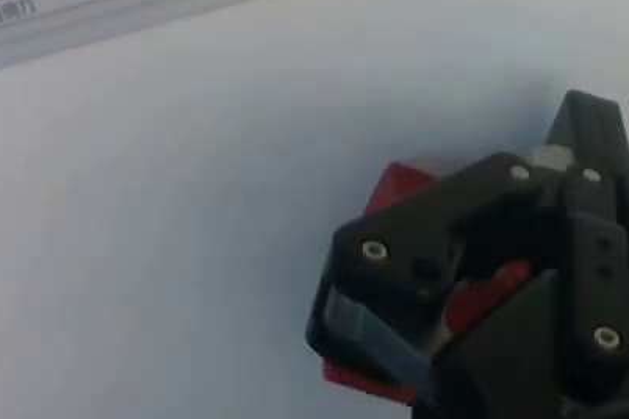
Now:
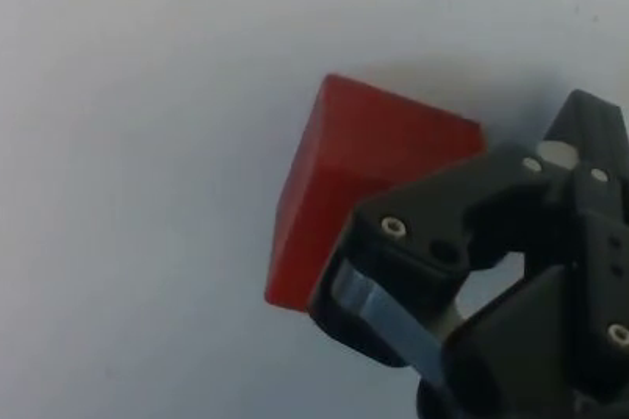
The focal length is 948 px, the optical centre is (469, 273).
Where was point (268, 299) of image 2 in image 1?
[328, 374]
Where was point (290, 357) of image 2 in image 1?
out of view
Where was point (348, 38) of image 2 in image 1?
[412, 132]
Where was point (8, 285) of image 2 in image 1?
[50, 357]
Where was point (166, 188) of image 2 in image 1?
[221, 267]
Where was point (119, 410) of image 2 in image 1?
out of view
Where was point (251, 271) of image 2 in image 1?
[291, 351]
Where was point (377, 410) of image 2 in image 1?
out of view
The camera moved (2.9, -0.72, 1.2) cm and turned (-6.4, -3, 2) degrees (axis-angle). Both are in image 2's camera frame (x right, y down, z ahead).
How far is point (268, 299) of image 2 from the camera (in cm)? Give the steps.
In image 1: (328, 374)
Lens distortion: small
With the camera's turn undone = (328, 374) rotated by (6.4, 3, -2) degrees = (381, 271)
Disparity in x = 381 - 268 = 113 px
Pixels from centre = 381 - 469 = -88 px
Depth = (focal length * move right - pixels from centre * move ahead) / disparity = (948 * 2.9 - (-88) * 1.2) / 113 = (2749.2 - (-105.6)) / 113 = 2854.8 / 113 = 25.3 cm
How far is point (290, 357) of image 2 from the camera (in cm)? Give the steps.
In image 1: out of view, so can't triangulate
Depth by eye ≈ 34.3 cm
